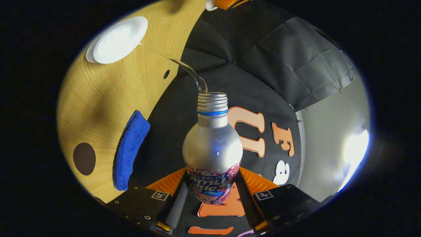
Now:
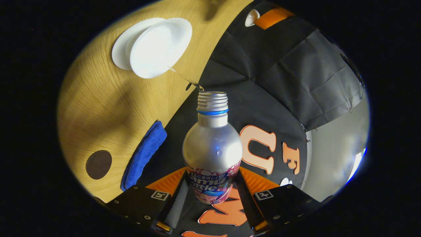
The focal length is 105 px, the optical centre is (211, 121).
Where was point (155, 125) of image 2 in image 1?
[134, 115]
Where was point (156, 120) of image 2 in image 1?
[135, 110]
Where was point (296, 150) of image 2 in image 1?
[288, 130]
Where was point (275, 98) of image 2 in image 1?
[258, 79]
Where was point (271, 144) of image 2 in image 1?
[259, 125]
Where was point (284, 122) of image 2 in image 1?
[270, 103]
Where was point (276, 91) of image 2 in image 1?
[259, 72]
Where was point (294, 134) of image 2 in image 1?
[283, 114]
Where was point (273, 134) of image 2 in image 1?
[260, 114]
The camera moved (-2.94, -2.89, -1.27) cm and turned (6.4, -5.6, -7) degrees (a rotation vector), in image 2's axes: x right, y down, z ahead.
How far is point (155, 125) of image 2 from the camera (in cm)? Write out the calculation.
Same point in image 1: (134, 115)
Lens distortion: too large to triangulate
Depth ~ 27.4 cm
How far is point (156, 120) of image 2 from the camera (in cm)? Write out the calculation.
Same point in image 1: (135, 110)
Lens distortion: too large to triangulate
Depth ~ 29.4 cm
